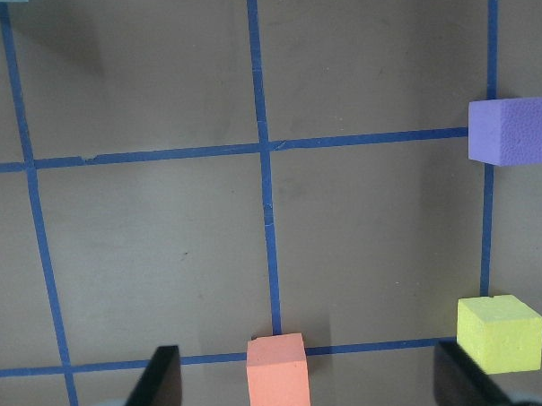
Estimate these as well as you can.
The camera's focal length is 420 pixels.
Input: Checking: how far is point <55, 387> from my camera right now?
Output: Around 0.488 metres
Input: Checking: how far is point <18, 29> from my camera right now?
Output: Around 0.408 metres
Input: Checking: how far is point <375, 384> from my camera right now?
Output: Around 0.493 metres
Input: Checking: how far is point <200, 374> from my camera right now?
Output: Around 0.487 metres
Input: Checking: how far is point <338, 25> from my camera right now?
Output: Around 0.411 metres
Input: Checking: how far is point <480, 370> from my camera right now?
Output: Around 0.122 metres
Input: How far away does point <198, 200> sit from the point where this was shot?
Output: Around 0.445 metres
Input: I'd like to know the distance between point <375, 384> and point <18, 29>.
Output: Around 0.542 metres
